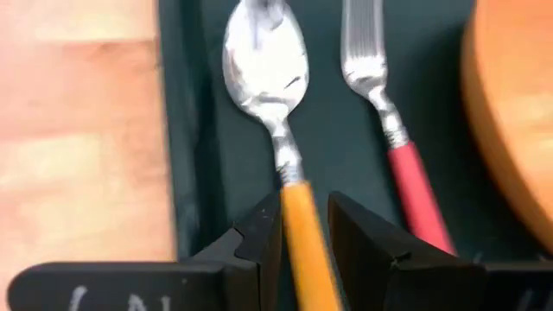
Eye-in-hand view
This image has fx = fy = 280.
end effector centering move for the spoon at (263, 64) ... Left: 1.8 centimetres, up: 5.2 centimetres.
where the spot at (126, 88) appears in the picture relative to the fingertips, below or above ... Above.
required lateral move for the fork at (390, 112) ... Right.
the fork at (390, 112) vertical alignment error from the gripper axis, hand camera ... Up: 2.7 centimetres.
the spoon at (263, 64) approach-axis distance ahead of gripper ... 4.3 centimetres.
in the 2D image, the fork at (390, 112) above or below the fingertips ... Above.
